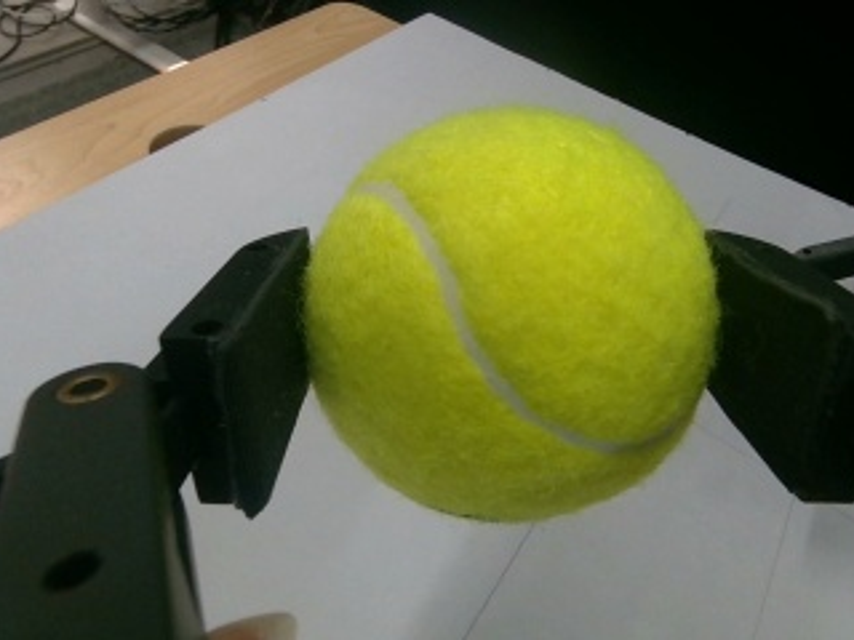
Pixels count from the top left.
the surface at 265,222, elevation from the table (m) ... 0.00
